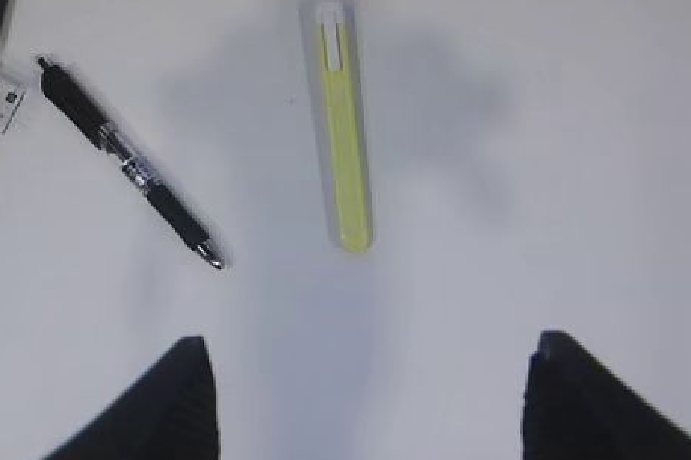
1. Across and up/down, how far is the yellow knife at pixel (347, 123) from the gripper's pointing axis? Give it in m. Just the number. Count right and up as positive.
-0.004, -0.047
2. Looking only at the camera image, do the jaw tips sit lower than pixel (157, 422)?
No
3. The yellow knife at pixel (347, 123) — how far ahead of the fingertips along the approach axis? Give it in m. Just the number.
0.257
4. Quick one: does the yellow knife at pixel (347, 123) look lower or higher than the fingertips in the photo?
Higher
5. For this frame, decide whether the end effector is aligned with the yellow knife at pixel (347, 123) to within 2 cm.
No
